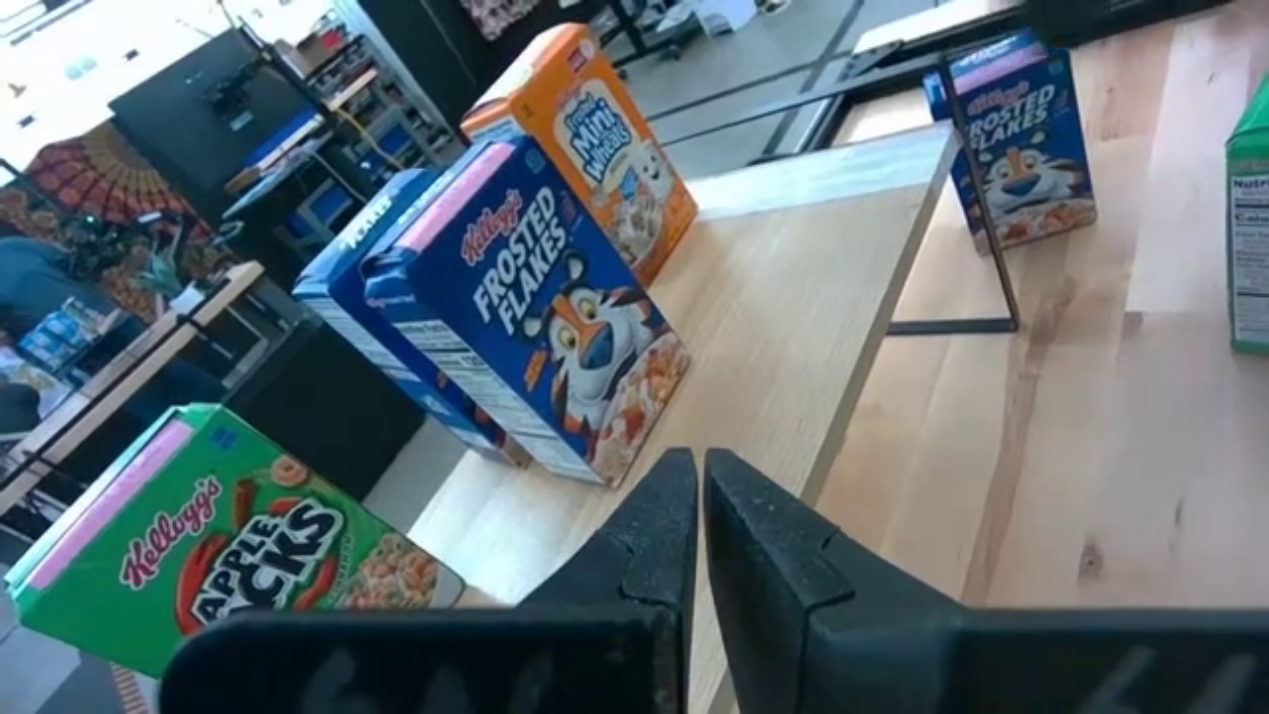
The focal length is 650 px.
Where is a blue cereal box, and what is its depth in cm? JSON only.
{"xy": [504, 288], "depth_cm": 21.7}
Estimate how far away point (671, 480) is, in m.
0.090
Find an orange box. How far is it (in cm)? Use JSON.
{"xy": [558, 98], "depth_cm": 31.0}
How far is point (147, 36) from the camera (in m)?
3.631
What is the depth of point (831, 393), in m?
0.233
